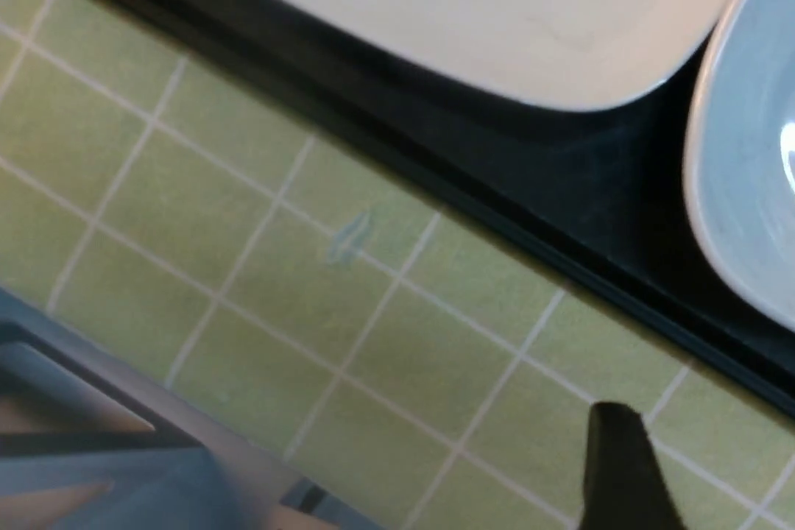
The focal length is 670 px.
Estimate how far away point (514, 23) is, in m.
0.196
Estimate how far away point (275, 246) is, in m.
0.224
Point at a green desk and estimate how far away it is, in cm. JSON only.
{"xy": [295, 295], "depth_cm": 22.5}
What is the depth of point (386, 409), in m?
0.225
